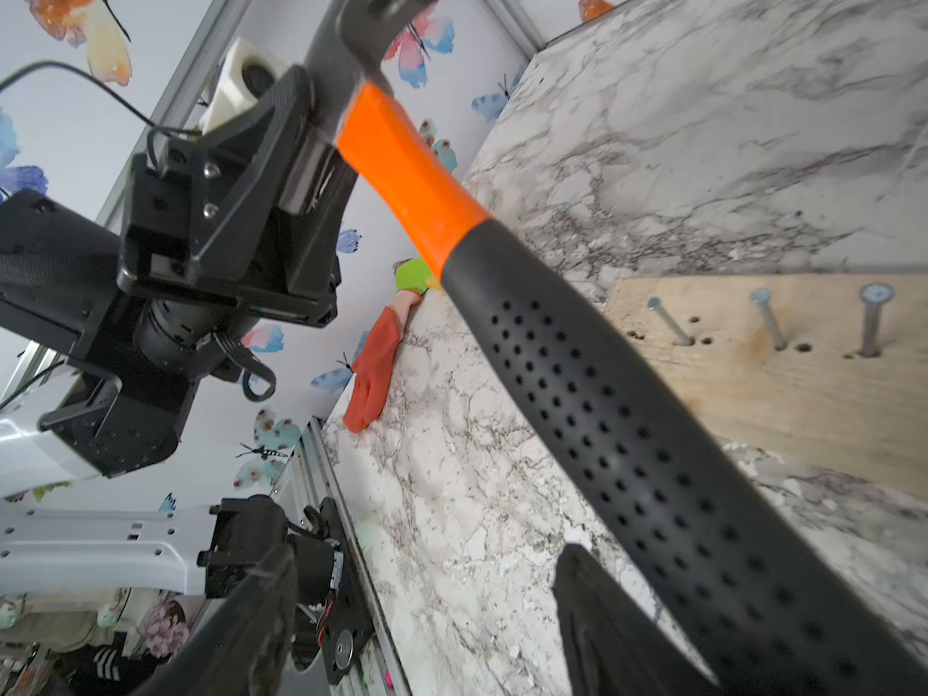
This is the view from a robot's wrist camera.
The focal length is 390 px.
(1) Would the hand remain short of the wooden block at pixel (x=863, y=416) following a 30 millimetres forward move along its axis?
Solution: yes
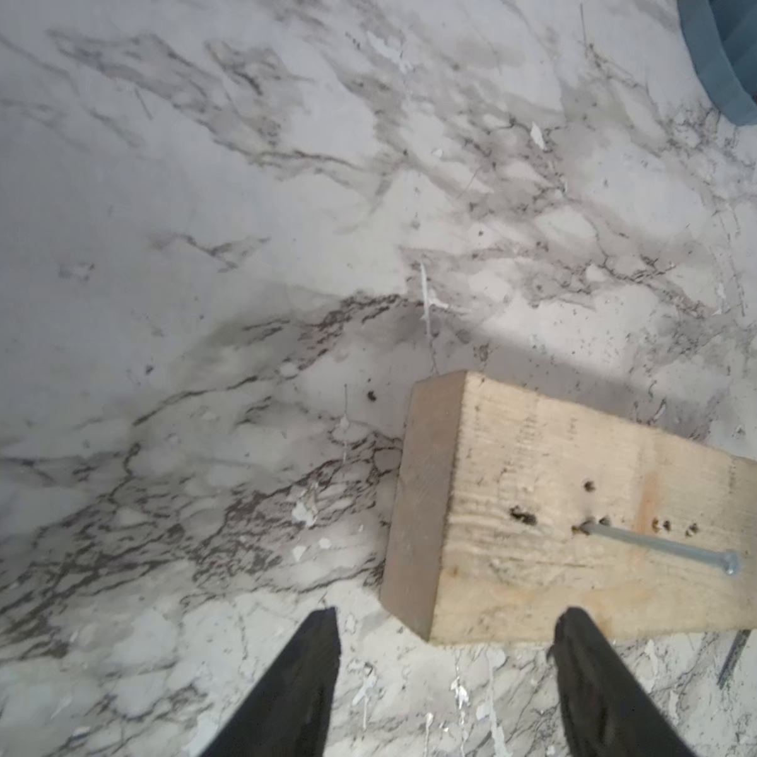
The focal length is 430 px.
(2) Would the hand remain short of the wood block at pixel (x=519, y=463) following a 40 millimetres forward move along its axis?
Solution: yes
